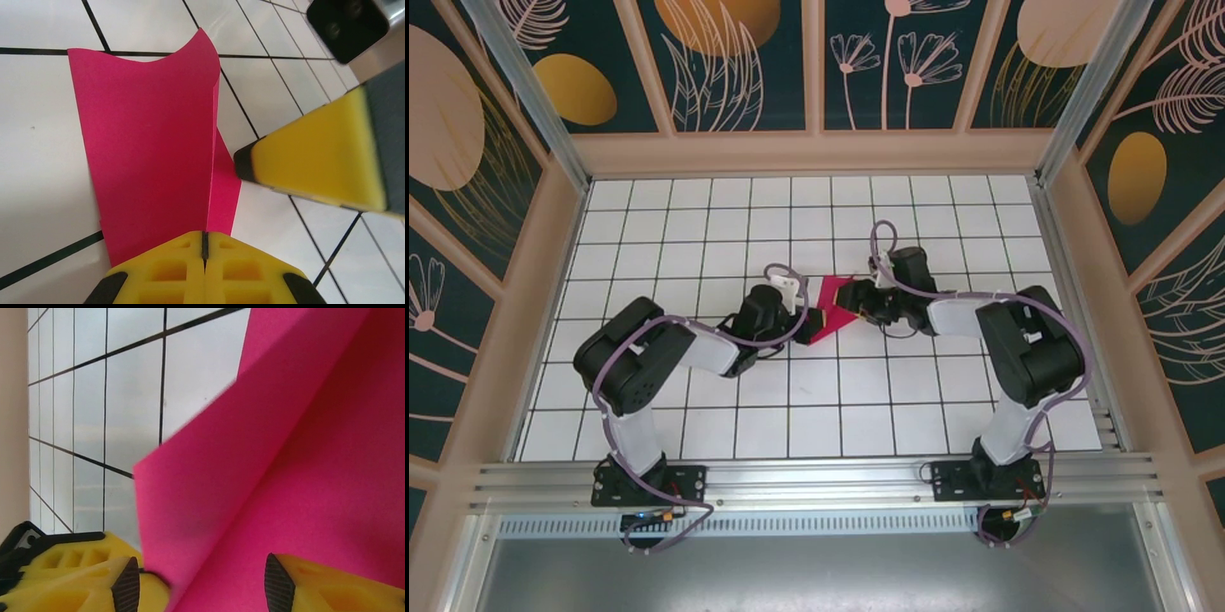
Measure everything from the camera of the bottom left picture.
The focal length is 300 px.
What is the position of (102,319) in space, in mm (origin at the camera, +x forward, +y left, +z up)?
(273, 92, 129)

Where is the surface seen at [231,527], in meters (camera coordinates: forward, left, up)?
(0.143, -0.014, -0.032)

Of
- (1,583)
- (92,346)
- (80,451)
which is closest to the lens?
(1,583)

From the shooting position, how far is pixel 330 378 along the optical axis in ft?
0.36

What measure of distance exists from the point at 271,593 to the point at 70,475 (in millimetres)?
336

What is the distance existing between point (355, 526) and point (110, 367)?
232 millimetres

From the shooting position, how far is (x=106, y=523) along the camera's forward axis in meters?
0.28

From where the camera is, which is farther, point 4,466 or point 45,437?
point 4,466

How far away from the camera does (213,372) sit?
158mm

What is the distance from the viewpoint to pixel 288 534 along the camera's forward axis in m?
0.12

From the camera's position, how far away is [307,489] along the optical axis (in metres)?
0.12

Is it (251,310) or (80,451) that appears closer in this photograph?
(251,310)

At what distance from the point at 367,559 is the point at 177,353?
0.14 meters

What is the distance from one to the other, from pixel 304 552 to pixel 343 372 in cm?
6.8

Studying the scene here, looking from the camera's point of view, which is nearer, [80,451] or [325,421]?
[325,421]

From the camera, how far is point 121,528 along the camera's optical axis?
0.26 meters

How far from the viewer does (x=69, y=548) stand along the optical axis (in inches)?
5.65

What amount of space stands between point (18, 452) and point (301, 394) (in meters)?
0.65

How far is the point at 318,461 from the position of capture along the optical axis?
4.46 inches

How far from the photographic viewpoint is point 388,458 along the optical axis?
9.5 centimetres

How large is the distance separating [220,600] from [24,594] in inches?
4.06

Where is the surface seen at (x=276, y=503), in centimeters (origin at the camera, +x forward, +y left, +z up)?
(12.8, -3.1, -1.8)

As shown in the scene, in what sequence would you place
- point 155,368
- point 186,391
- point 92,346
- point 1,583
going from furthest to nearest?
point 92,346 → point 155,368 → point 186,391 → point 1,583
